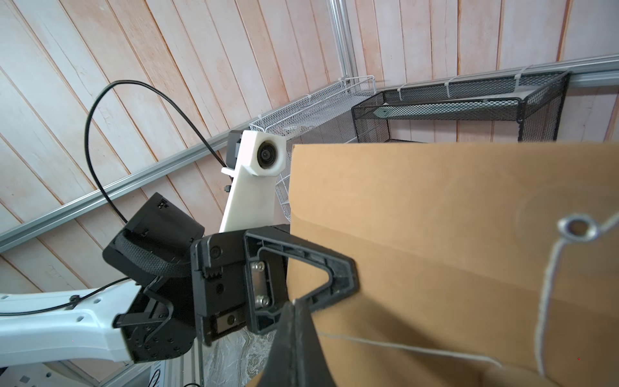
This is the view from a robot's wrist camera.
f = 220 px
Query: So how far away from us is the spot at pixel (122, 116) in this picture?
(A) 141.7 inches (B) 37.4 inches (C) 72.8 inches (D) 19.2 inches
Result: (D) 19.2 inches
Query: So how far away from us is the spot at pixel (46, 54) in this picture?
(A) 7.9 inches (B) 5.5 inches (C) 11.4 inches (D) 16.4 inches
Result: (D) 16.4 inches
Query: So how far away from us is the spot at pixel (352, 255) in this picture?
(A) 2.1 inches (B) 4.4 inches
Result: (B) 4.4 inches
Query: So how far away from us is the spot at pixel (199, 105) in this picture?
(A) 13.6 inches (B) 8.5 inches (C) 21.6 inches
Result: (C) 21.6 inches
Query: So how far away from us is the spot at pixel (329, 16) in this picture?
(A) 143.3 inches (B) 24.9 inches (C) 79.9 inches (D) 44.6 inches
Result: (B) 24.9 inches
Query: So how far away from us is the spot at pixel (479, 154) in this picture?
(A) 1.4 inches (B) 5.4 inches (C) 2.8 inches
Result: (C) 2.8 inches
